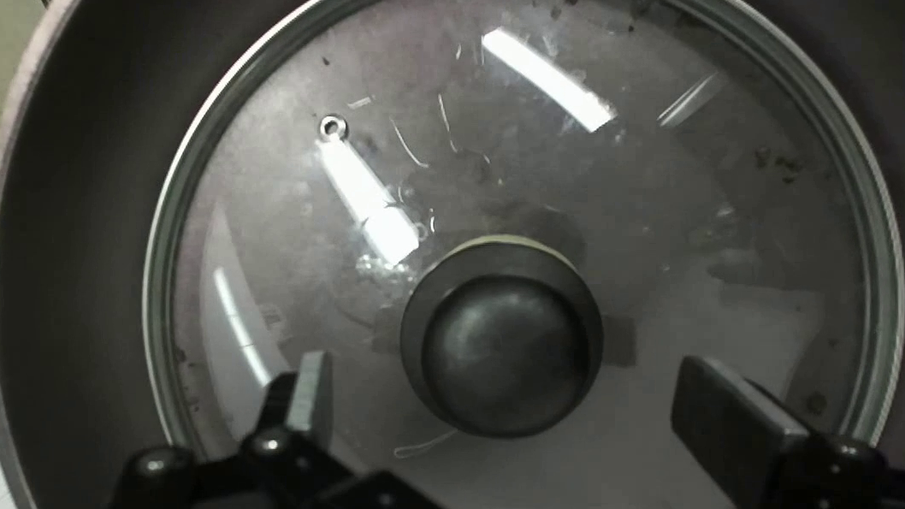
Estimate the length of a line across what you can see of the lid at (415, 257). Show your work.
Actual span ≈ 25.5 cm
Edge pixels: (151, 253), (897, 265)
Span in pixels = √((897 - 151)² + (265 - 253)²) = 746 px
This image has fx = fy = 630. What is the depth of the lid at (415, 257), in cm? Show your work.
Depth = focal length · actual span / span in pixels = 630 · 25.5 / 746 = 21.5 cm
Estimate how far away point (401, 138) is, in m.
0.23
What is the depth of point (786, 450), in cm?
12.1
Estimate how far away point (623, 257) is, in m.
0.22
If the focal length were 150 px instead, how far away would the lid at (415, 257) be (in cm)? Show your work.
Depth = focal length · actual span / span in pixels = 150 · 25.5 / 746 = 5.1 cm
